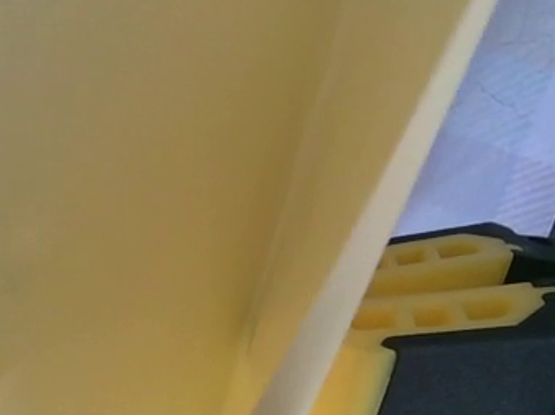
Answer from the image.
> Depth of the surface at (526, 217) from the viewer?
0.451 m
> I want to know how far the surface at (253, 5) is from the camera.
0.118 m
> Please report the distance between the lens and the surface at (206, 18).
0.108 m
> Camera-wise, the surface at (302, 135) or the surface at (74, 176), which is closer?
the surface at (74, 176)
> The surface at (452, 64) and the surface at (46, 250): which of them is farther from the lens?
the surface at (452, 64)
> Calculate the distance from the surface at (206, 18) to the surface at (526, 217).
0.386 m
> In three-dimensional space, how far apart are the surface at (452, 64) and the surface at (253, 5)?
0.036 m
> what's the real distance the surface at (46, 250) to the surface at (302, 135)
0.072 m
